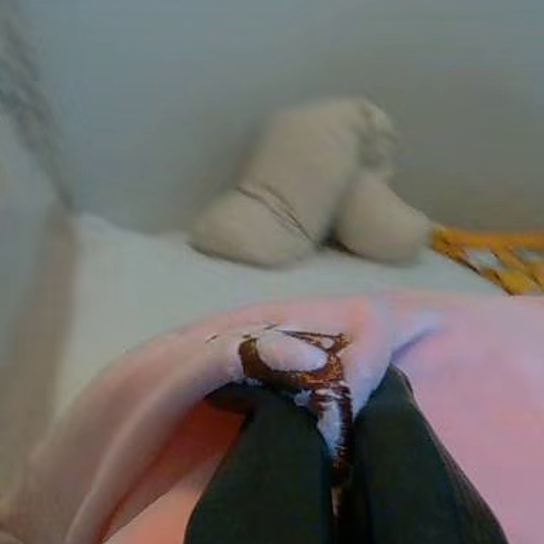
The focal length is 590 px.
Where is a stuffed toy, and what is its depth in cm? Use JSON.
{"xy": [312, 185], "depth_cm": 105.7}
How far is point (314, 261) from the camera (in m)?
1.09
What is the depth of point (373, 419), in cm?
7.6
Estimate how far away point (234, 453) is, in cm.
7.1
